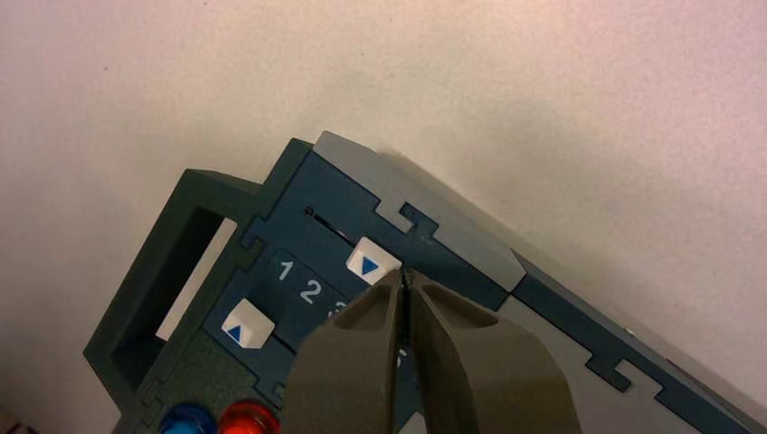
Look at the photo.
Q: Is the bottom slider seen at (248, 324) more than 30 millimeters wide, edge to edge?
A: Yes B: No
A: B
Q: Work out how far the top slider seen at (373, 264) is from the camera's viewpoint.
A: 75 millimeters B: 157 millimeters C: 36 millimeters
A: B
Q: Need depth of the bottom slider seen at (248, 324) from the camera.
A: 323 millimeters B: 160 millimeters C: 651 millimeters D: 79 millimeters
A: B
